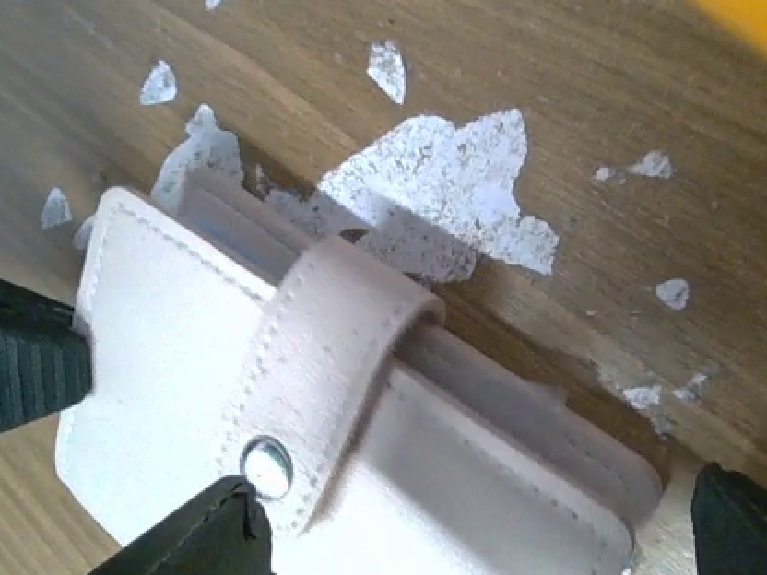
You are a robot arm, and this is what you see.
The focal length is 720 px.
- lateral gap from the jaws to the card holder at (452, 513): left 0.4 cm
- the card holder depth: 10.4 cm
